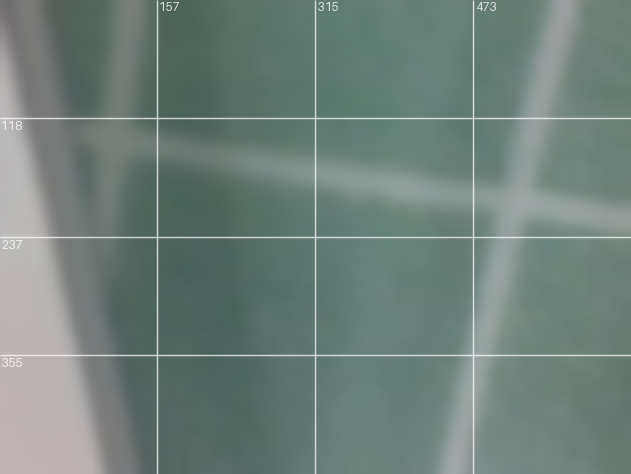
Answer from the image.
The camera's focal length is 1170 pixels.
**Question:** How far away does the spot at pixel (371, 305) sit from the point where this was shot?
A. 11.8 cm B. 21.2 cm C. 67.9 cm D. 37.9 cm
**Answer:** A

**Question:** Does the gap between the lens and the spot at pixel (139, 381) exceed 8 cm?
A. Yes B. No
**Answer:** A

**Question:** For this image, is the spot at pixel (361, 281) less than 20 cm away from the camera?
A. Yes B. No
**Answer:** A

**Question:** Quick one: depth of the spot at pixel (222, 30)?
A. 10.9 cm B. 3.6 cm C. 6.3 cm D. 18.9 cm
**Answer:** A

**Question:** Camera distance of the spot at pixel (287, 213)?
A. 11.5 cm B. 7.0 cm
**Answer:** A

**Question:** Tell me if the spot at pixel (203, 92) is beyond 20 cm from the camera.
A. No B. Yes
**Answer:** A

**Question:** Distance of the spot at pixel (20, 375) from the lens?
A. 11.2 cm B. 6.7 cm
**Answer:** A

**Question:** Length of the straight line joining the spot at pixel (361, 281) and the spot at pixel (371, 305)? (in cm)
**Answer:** 0.3 cm

